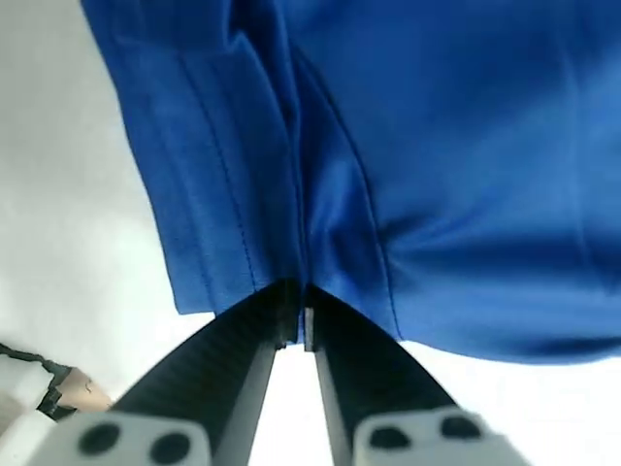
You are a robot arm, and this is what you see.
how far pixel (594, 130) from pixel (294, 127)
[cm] 6.8 cm
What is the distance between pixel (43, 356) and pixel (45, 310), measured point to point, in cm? 2.9 cm
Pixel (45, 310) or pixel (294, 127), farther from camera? Pixel (45, 310)
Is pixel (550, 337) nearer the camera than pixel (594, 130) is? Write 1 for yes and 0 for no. 0
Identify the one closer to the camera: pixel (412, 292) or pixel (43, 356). Pixel (412, 292)
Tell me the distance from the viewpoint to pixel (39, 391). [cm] 18.3 cm
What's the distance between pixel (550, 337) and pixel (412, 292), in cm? 4.2 cm
